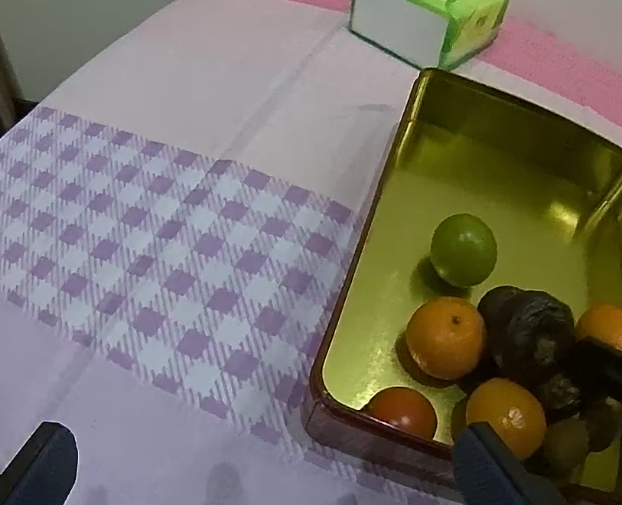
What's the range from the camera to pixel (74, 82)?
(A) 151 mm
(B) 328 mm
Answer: (B)
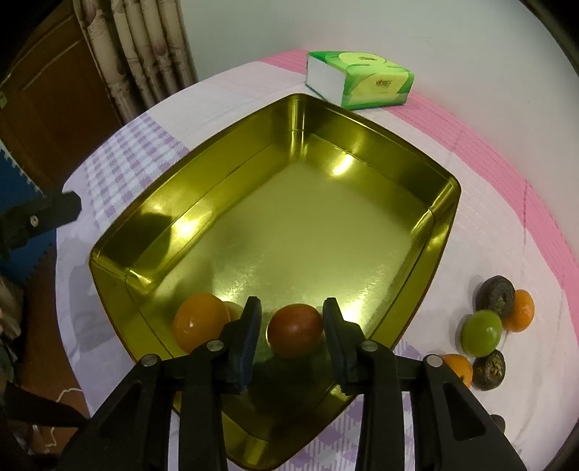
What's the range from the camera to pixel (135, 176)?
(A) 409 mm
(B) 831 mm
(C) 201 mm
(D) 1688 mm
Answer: (C)
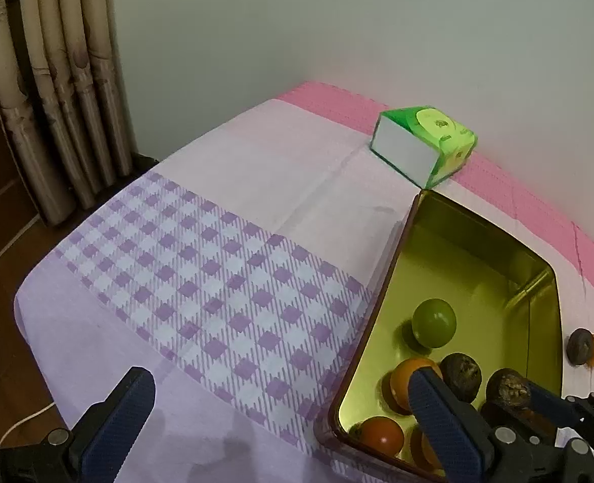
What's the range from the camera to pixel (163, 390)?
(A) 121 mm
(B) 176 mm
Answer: (B)
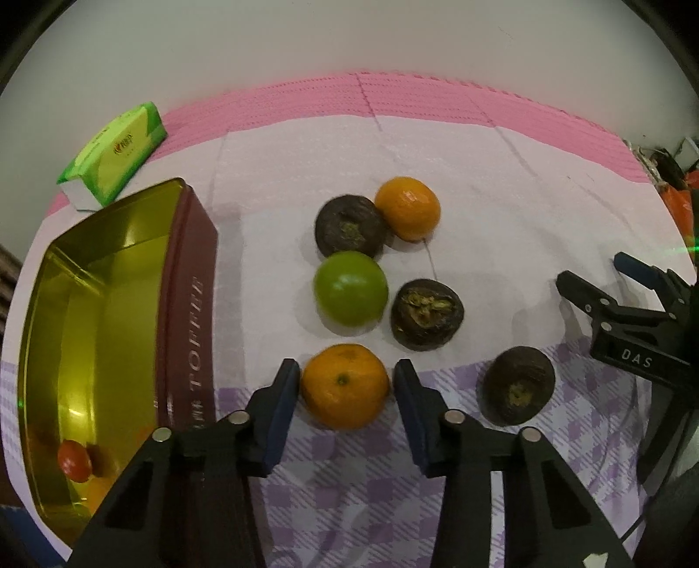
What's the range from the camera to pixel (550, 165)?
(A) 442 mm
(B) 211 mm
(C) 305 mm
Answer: (B)
